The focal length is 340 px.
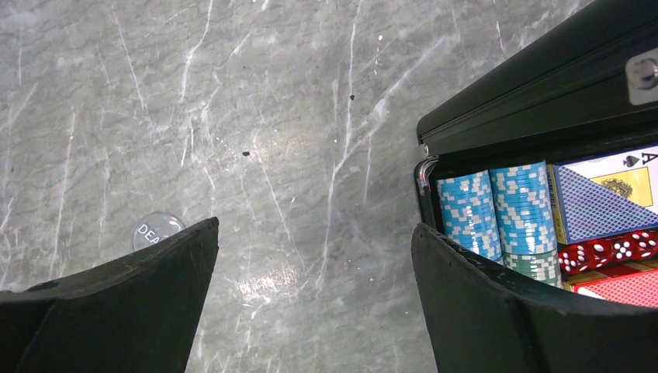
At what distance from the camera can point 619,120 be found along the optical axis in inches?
9.85

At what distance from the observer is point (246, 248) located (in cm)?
29.5

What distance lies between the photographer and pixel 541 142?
0.254 metres

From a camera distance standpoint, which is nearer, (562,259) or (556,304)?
(556,304)

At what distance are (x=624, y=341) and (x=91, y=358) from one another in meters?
0.096

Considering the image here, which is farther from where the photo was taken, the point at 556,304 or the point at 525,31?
the point at 525,31

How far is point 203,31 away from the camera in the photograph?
282 mm

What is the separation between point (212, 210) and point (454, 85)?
0.236 m

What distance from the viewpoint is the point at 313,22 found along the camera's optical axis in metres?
0.282

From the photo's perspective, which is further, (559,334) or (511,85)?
(511,85)

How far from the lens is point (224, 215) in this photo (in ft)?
0.961

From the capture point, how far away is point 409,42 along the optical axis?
284 mm

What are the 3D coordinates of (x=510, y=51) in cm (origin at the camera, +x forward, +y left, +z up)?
(28.5, -15.7, 11.7)

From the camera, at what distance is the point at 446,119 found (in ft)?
0.603

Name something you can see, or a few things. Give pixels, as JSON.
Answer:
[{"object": "clear round dealer button", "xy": [155, 230]}]

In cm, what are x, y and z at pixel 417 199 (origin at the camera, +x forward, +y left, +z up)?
(27.9, -7.5, -0.9)

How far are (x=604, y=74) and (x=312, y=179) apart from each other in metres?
0.228

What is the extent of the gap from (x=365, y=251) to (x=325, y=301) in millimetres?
58
